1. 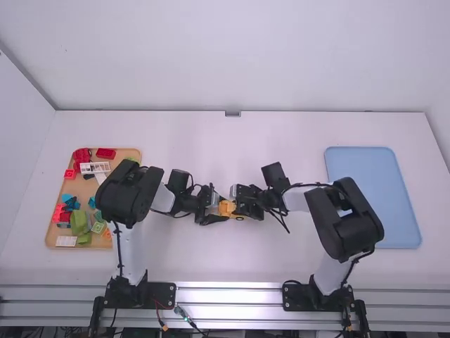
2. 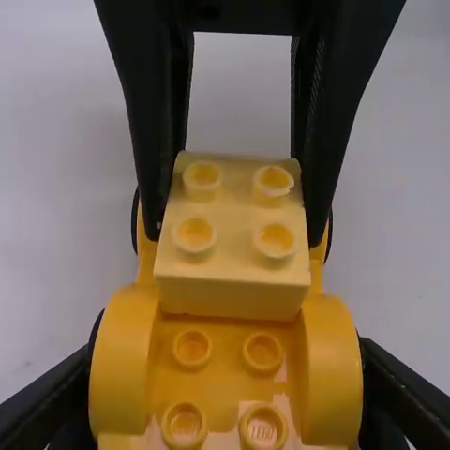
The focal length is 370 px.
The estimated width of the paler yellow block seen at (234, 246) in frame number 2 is 3.2 centimetres.
